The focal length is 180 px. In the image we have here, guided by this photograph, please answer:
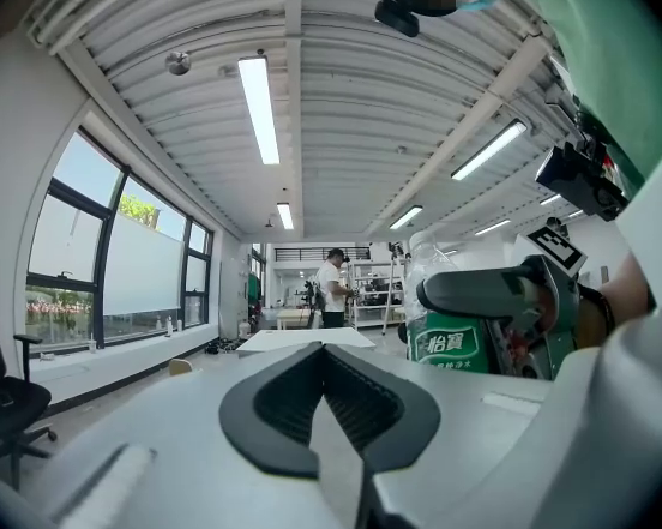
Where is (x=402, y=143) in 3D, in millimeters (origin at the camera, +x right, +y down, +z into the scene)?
(931, -1535, 1967)

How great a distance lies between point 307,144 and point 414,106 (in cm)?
129.8

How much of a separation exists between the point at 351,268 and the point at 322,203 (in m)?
1.94

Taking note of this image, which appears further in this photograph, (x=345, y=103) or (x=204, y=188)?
(x=204, y=188)

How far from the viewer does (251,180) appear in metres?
2.60

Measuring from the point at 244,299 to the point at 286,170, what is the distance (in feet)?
10.27

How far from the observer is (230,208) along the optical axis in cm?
345.0

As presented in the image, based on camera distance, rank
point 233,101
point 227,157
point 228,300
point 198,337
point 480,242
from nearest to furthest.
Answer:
1. point 233,101
2. point 227,157
3. point 198,337
4. point 228,300
5. point 480,242

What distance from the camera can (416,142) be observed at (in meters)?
1.93

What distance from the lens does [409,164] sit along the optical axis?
94.50 inches

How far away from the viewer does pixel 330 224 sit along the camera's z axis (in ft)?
15.54

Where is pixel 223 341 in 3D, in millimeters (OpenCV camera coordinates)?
(-2171, 1601, 3207)

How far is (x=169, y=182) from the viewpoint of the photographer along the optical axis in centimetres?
190.3

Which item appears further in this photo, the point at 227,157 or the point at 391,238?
the point at 391,238

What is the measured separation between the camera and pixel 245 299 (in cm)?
416.8

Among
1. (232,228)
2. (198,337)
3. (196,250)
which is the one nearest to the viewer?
(198,337)

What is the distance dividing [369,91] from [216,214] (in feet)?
11.63

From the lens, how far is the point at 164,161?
5.325 feet

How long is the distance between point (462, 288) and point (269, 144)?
6.536 ft

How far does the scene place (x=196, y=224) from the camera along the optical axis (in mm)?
3196

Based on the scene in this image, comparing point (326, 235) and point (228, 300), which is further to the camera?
point (326, 235)

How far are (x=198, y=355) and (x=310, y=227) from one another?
387.1 centimetres

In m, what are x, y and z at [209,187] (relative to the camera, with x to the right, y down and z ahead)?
(-2.103, -1.327, 2.594)
